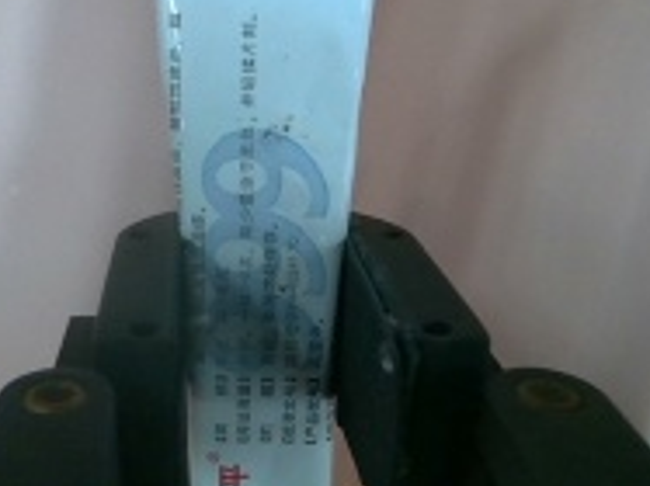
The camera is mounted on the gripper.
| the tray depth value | Not visible |
| pixel of the white ointment tube | (265, 244) |
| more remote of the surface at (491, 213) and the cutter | Not in this picture |
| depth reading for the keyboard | Not in frame |
| the surface at (29, 425) distance from lens | 64 mm |
